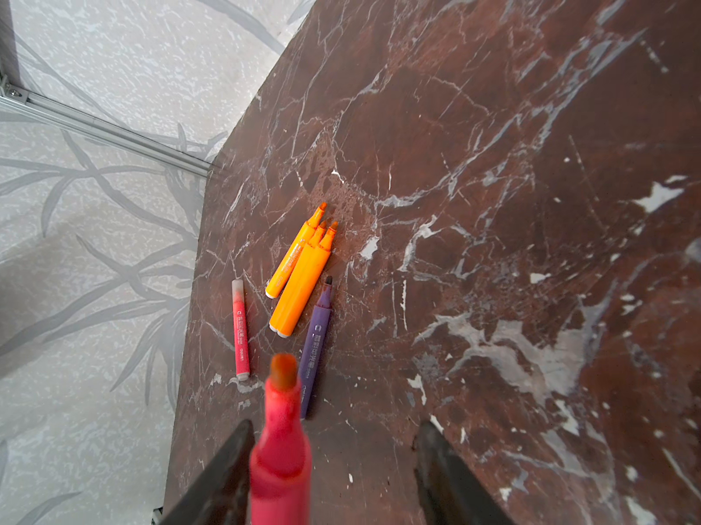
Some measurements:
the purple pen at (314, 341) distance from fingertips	163mm
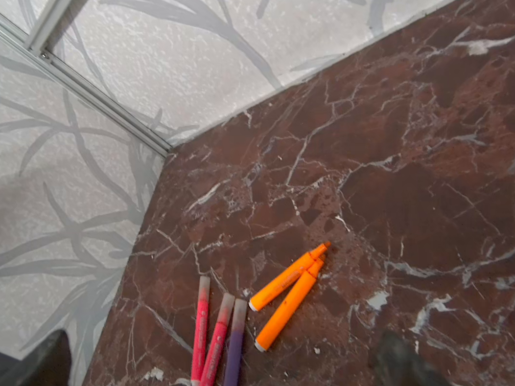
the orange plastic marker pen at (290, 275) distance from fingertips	317mm
